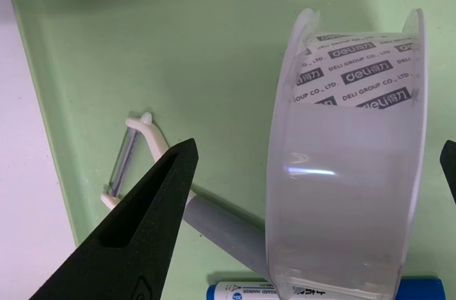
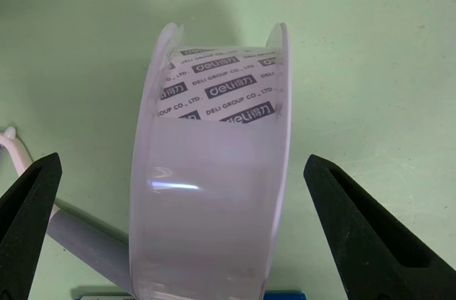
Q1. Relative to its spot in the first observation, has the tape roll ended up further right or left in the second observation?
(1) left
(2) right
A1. (1)

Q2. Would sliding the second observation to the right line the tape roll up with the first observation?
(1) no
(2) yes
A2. (2)

